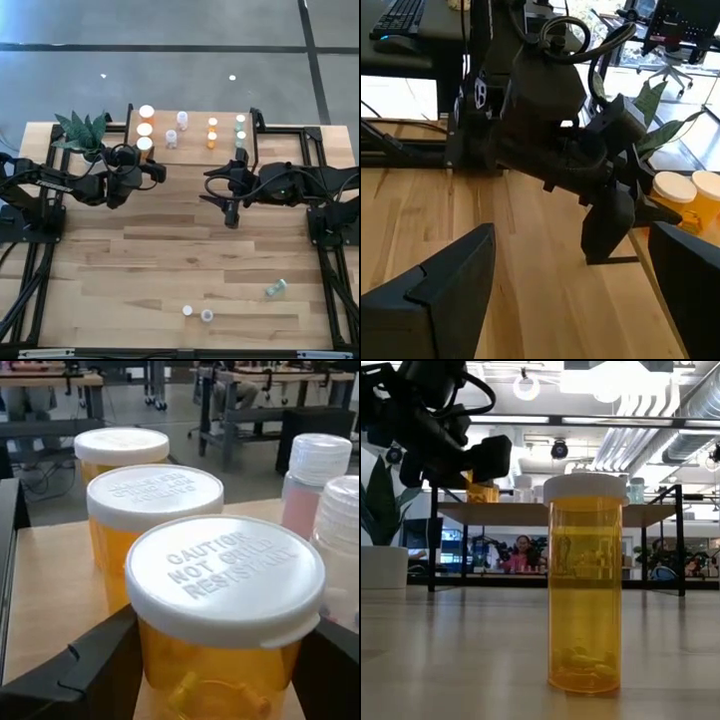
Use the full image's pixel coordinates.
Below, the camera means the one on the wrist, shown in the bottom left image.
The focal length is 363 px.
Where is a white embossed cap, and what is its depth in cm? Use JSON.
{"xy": [224, 623], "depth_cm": 7.0}
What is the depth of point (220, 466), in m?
3.508
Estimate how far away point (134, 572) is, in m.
0.081
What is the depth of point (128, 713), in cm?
8.3
